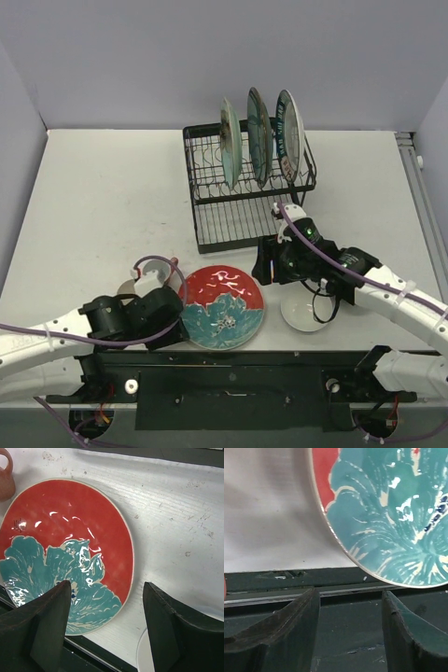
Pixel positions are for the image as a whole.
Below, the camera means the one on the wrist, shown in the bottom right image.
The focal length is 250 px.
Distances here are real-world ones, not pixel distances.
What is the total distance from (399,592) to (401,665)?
18.1 centimetres

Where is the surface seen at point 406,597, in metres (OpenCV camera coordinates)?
(0.072, 0.038, 0.250)

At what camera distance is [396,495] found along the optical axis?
175mm

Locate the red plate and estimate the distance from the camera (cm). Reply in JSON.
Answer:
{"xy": [440, 498], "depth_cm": 18.8}

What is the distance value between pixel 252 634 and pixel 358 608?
0.16m

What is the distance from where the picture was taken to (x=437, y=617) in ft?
0.91

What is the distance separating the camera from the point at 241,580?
7.36 inches

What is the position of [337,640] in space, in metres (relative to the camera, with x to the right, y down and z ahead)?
(0.002, 0.077, 0.243)

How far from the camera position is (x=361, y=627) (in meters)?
0.25

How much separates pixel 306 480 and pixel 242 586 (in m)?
0.09

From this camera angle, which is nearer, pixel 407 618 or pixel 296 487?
pixel 407 618

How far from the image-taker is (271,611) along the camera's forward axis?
0.682 ft

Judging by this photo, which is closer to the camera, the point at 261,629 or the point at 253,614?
the point at 261,629

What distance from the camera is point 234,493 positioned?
6.13 inches

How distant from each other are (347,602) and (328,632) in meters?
0.03

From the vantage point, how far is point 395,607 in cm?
10.6

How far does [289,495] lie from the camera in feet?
0.54

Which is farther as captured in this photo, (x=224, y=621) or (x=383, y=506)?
(x=224, y=621)
